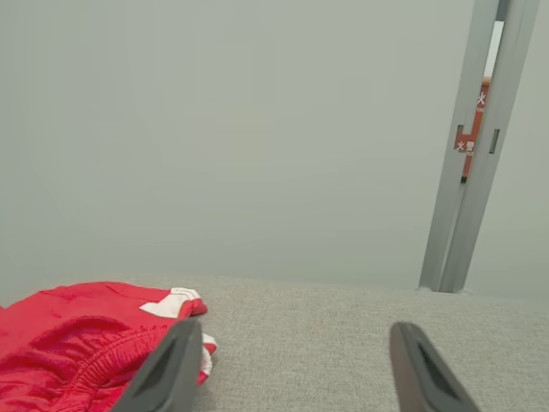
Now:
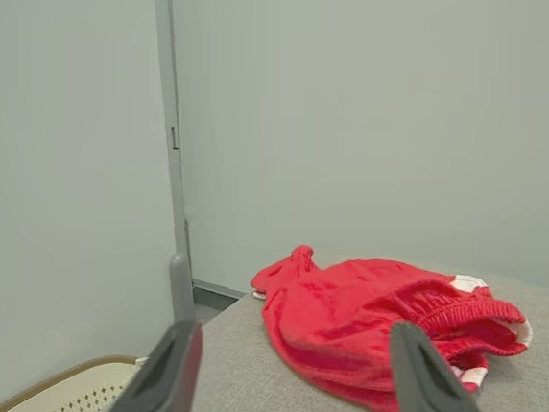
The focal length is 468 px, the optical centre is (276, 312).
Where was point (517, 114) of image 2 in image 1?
[238, 103]
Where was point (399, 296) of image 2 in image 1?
[39, 347]
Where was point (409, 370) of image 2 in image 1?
moved
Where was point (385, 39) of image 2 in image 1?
[85, 26]
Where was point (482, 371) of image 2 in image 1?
out of view
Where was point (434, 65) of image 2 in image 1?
[144, 54]
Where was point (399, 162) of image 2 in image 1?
[133, 162]
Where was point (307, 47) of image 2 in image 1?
out of view
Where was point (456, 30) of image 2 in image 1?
[158, 15]
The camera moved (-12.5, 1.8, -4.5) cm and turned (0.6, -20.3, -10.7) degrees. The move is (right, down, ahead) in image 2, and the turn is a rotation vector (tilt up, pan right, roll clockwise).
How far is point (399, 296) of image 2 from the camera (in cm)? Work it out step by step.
Same point in image 1: (39, 347)
Lens distortion: small
With the camera's turn undone = (39, 347) rotated by (-0.6, 20.3, 10.7) degrees = (219, 323)
Disparity in x = 219 - 399 = -180 px
Pixels from centre = 219 - 276 = -57 px
Depth = (focal length * move right - pixels from centre * move ahead) / disparity = (468 * (-12.5) - (-57) * (-4.5)) / (-180) = (-5850 - 256.5) / (-180) = -6106.5 / (-180) = 33.9 cm
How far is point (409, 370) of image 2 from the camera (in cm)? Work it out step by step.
Same point in image 1: it moved, so can't triangulate
Depth: about 9.1 cm
